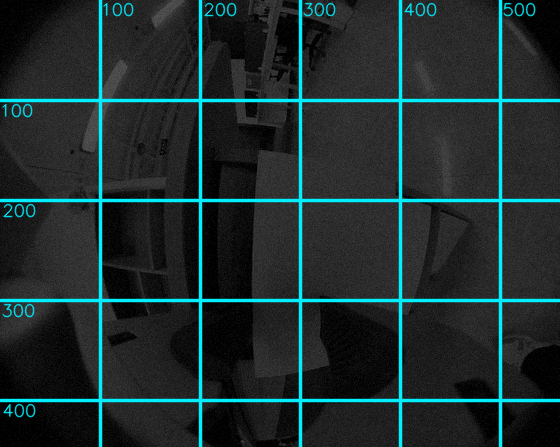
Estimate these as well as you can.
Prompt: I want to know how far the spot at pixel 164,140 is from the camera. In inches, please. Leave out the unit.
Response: 80.8

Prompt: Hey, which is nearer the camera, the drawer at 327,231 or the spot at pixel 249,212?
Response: drawer at 327,231

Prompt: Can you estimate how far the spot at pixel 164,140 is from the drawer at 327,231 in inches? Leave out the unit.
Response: 133.8

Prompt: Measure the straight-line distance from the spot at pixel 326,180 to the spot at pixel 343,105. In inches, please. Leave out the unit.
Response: 58.3

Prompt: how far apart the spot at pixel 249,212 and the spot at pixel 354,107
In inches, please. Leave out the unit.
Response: 52.1

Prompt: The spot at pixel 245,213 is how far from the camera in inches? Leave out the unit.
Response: 4.8

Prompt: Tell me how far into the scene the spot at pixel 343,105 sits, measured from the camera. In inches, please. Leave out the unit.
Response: 39.3

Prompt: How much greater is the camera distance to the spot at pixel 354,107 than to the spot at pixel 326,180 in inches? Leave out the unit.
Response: 30.2

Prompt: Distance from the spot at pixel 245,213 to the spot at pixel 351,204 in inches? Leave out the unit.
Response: 3.4

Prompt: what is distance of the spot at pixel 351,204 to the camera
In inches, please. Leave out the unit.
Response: 3.6

